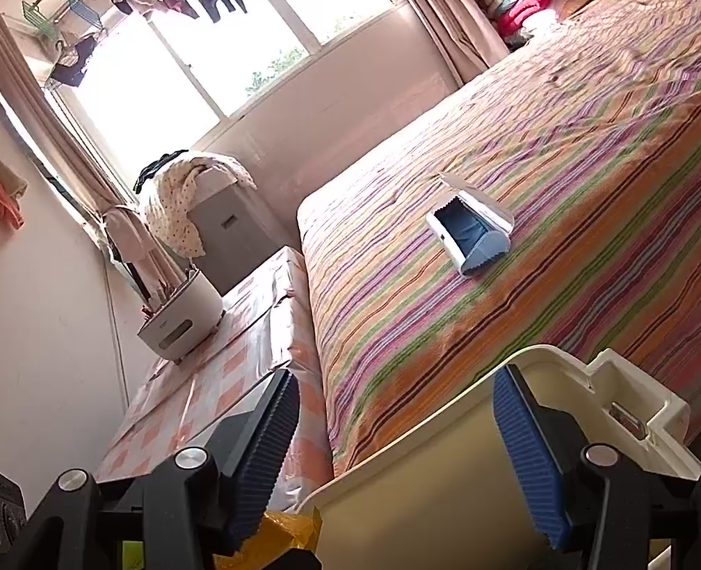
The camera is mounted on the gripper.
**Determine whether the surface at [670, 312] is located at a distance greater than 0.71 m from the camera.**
No.

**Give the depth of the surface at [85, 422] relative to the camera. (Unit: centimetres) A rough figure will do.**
100 cm.

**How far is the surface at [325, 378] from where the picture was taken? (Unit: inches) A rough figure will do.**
19 in.

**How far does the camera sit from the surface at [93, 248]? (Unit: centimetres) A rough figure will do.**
162 cm.

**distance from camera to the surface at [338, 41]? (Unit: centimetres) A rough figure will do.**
255 cm.

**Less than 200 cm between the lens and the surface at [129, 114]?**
No.

